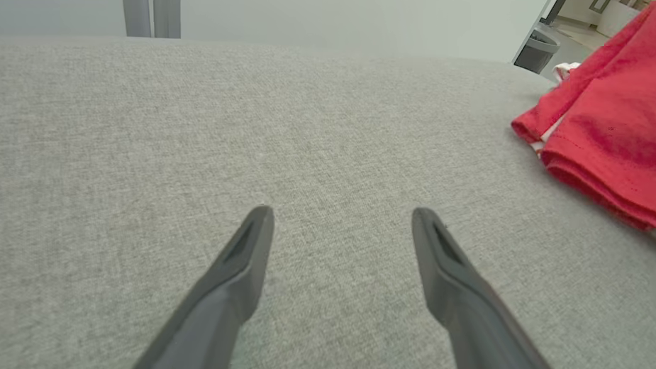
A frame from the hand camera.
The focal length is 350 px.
Can you measure the surface at x=632, y=360 to the surface at x=52, y=59?
a: 343 mm b: 699 mm
Answer:
a
Could you estimate how far the surface at x=464, y=327 is from the camera?
a: 43 mm b: 70 mm
Answer:
b
Quick one: depth of the surface at x=467, y=317?
a: 70 mm b: 22 mm c: 32 mm d: 47 mm
Answer:
a
